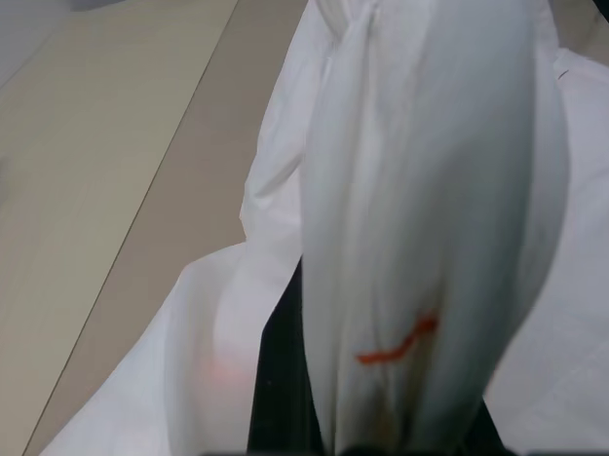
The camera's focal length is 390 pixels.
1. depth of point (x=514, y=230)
0.069 m
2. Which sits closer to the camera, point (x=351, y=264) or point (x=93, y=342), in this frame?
point (x=351, y=264)
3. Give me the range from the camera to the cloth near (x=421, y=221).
0.064 m
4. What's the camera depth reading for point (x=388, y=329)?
0.063 m
